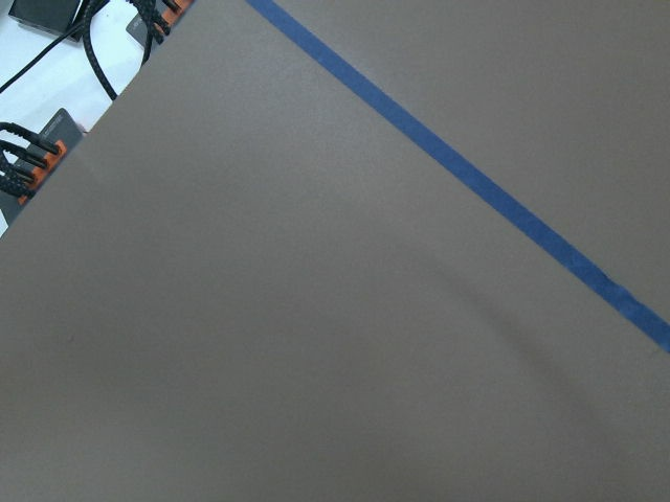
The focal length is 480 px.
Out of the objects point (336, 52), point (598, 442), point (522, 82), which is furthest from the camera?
point (336, 52)

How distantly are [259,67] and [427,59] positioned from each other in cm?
9.4

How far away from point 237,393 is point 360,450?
0.231 ft

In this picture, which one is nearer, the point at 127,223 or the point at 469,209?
the point at 469,209

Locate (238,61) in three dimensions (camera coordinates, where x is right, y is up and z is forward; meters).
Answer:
(-0.056, 0.108, 0.277)

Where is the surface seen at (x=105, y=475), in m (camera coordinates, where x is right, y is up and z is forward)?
(-0.127, -0.124, 0.265)

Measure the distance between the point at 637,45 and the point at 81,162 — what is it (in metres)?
0.31

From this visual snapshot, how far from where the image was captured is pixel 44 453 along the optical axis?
0.27 meters

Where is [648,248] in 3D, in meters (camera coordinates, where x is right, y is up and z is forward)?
(0.147, 0.001, 0.227)

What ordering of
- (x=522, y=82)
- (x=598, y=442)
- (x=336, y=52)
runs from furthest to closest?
(x=336, y=52) > (x=522, y=82) > (x=598, y=442)

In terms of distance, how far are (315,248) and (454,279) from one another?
0.241ft

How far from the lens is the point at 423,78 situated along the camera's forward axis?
0.839 ft

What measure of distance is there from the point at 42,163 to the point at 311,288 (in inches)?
10.04

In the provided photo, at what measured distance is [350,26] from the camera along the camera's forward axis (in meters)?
0.27

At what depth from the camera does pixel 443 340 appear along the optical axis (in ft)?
0.79

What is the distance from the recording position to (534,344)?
0.760 ft

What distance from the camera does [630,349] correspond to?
22.4 centimetres

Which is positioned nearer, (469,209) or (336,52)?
(469,209)

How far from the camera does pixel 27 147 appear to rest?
38.2cm

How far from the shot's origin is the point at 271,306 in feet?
0.85

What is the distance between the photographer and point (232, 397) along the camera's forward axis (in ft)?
0.84

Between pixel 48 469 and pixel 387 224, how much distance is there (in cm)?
23.4
